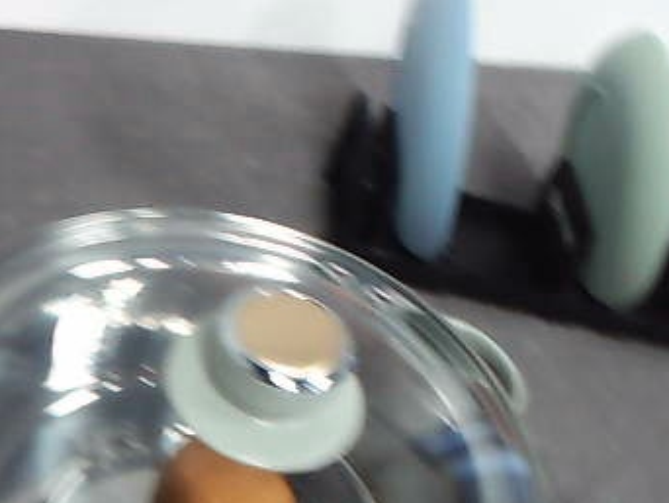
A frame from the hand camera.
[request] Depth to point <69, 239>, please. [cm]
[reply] About 37.4 centimeters.
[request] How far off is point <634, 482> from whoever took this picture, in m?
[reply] The camera is 0.584 meters from point <634, 482>.
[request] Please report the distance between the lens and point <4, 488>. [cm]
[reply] Depth: 38.2 centimeters.
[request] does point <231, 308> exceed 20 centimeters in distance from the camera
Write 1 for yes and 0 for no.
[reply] 1
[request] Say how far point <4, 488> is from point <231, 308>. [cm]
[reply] My estimate is 16.0 centimeters.
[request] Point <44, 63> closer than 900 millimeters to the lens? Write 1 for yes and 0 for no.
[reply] 1
